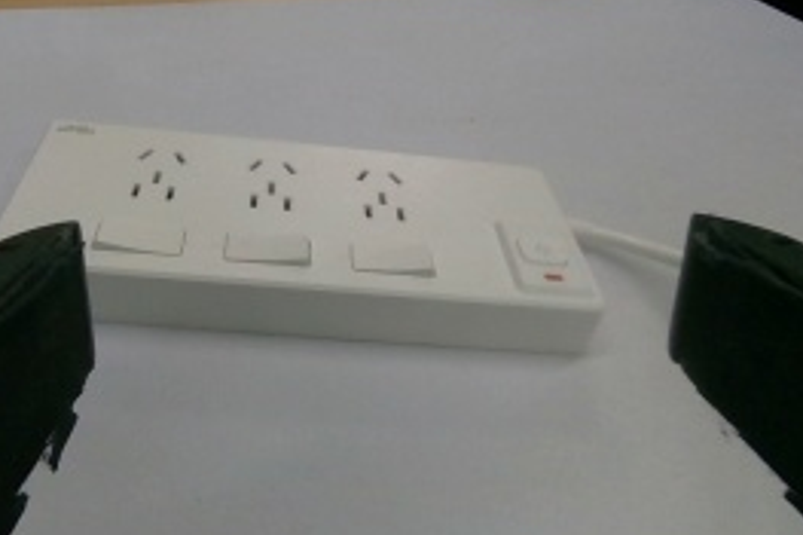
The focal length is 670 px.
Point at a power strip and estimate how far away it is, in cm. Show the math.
Position in the image: (261, 236)
Edge pixels: (4, 212), (587, 271)
Size in pixels = √((587 − 4)² + (271 − 212)²) = 586 px
Real size ≈ 21.1 cm
Depth = focal length × real size ÷ size in pixels = 670 × 21.1 ÷ 586 = 24.1 cm
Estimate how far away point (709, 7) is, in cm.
59.5
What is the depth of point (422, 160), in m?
0.29
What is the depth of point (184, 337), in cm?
22.8
